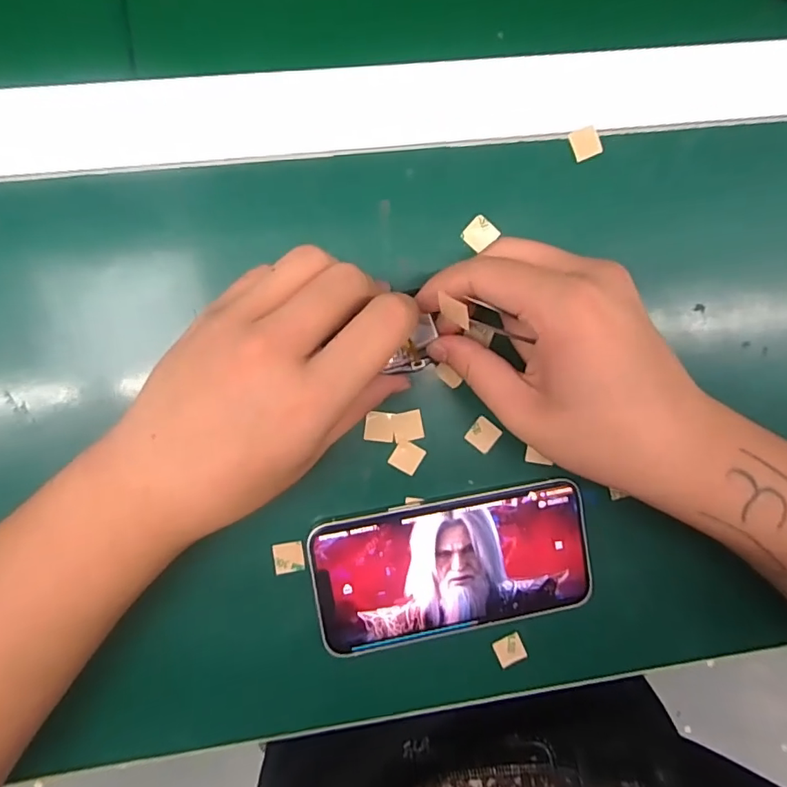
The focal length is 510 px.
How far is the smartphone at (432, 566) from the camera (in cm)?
27.2
